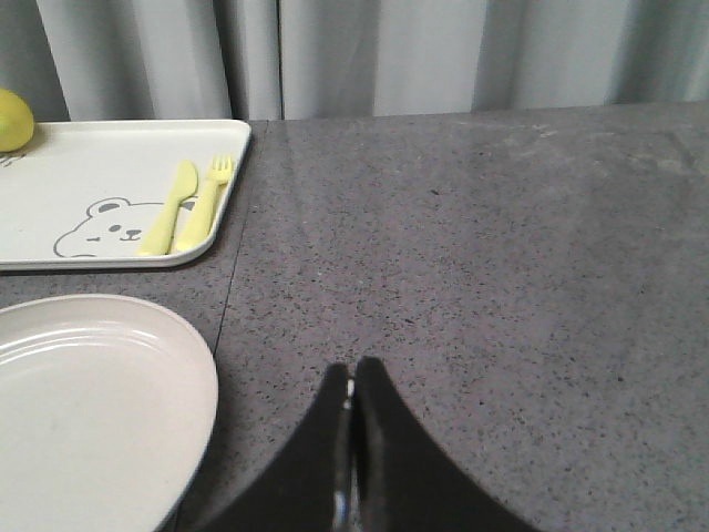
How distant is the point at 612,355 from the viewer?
1.090 feet

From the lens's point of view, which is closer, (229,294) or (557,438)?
(557,438)

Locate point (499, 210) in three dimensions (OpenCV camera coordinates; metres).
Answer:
(0.128, -0.037, 0.473)

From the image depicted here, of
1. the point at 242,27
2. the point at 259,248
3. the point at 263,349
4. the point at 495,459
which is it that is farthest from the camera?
the point at 242,27

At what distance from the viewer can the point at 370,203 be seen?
0.487 meters

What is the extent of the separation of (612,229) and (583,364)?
160mm

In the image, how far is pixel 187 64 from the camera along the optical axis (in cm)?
62.2

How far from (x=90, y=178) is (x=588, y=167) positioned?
481 mm

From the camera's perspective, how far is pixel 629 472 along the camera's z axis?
0.269 m

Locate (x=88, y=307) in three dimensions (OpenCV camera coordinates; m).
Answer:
(-0.166, 0.034, 0.347)

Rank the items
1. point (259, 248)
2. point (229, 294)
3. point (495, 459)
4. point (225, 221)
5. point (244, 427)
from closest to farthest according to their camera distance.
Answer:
point (495, 459)
point (244, 427)
point (229, 294)
point (259, 248)
point (225, 221)

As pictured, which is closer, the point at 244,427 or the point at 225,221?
the point at 244,427

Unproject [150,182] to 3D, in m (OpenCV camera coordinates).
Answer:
(-0.191, -0.067, 0.522)

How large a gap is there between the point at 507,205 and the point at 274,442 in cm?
29.5

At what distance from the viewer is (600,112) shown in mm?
642

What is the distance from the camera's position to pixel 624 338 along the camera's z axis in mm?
343

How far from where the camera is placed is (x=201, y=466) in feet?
0.915

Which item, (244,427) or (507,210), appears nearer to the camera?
(244,427)

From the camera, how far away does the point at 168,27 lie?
0.600 meters

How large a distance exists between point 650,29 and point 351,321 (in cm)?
54.4

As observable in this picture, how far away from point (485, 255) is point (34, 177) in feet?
1.419

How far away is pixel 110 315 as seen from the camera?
0.345 m

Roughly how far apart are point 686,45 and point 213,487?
69.8 cm
